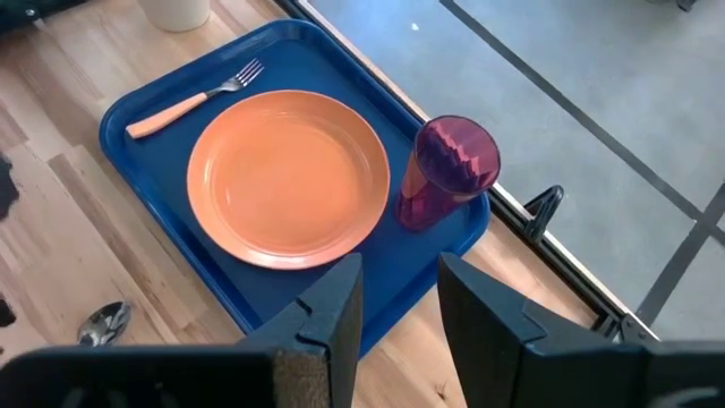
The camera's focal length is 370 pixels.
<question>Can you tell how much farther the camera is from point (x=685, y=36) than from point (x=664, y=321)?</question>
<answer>0.8 m</answer>
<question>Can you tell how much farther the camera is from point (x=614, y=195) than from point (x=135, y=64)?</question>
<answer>1.2 m</answer>
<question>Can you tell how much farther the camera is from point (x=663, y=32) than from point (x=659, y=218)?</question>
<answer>0.5 m</answer>
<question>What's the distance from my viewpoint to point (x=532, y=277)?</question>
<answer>0.5 m</answer>
